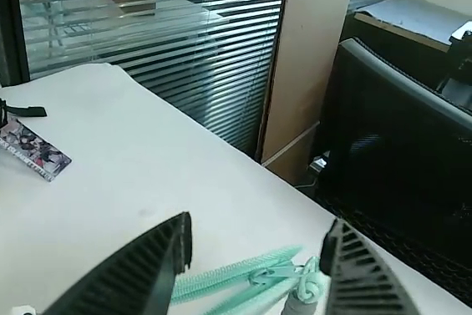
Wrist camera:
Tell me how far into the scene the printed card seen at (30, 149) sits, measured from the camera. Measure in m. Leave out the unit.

0.511

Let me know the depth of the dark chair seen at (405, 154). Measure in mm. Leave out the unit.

522

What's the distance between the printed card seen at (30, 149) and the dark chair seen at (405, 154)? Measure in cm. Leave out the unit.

51.3

